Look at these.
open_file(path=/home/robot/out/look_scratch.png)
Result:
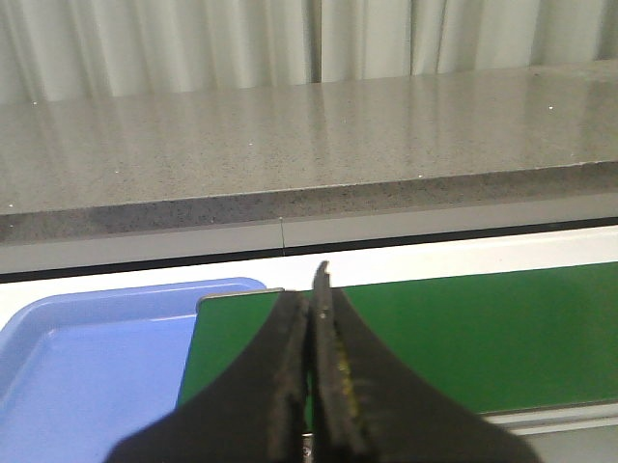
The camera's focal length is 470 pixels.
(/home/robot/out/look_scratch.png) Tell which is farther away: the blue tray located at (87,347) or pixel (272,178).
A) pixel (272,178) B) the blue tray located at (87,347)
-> A
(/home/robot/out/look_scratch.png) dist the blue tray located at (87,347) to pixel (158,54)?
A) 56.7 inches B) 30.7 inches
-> B
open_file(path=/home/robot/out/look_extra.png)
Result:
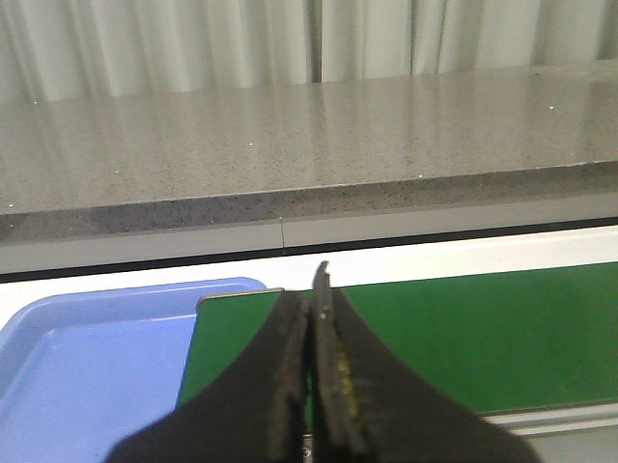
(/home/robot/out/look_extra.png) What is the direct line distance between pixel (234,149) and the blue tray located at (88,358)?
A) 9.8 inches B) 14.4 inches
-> B
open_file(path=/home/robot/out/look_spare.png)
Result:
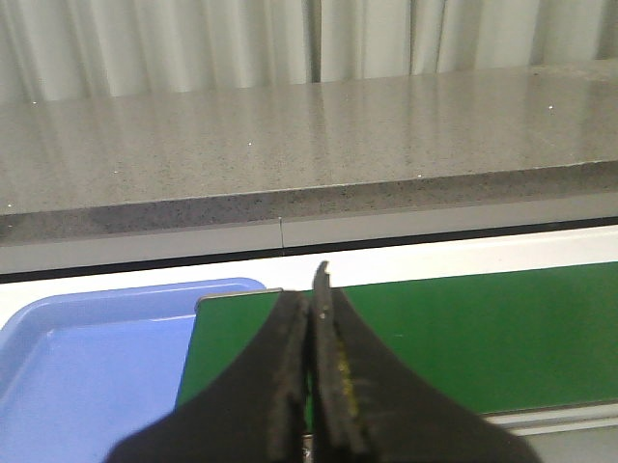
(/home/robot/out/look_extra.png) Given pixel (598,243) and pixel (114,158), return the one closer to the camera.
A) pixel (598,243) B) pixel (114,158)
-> A
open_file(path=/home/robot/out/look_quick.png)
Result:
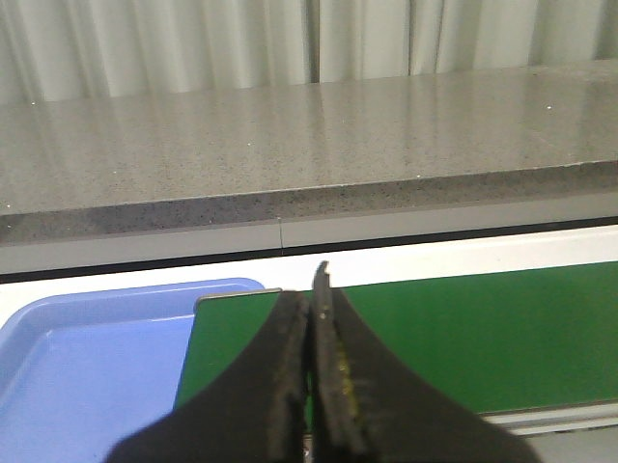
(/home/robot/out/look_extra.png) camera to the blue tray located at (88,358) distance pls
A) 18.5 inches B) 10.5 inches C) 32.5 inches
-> A
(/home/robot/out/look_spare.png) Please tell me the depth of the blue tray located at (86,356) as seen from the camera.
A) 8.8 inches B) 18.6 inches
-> B
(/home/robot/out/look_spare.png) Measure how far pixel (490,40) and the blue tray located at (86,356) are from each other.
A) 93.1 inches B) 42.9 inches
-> B
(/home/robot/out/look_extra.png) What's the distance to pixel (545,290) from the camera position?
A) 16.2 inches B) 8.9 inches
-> A
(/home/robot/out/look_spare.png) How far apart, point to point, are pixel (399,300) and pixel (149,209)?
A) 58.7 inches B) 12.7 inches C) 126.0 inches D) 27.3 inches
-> B
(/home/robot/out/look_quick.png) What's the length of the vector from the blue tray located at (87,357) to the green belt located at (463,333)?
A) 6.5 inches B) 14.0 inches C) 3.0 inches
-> B
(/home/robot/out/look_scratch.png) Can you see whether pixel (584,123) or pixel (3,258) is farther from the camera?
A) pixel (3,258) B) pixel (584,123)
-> B
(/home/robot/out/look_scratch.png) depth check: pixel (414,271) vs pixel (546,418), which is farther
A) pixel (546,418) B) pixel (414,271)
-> B
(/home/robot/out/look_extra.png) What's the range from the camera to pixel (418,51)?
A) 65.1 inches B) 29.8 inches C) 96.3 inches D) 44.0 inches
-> D
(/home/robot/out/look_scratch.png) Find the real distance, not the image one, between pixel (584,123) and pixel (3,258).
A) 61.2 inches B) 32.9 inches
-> B
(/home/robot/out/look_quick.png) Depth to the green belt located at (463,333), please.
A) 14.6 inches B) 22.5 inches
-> A
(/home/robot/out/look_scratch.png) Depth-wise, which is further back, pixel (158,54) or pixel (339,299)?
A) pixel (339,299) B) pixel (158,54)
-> B
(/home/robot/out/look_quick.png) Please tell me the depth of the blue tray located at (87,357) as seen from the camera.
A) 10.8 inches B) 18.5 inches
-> B
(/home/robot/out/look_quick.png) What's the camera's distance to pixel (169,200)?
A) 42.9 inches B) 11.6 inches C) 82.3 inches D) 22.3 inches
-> D
